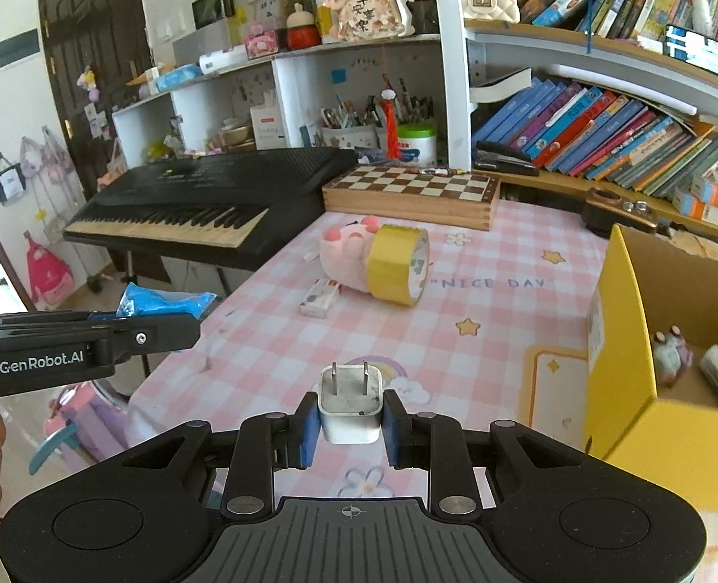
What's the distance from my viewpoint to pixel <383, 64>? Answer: Maybe 32.5 inches.
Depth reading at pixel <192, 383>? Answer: Pixel <192, 383> sits about 13.3 inches away.
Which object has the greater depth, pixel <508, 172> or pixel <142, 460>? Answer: I think pixel <508, 172>.
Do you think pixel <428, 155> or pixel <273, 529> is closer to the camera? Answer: That would be pixel <273, 529>.
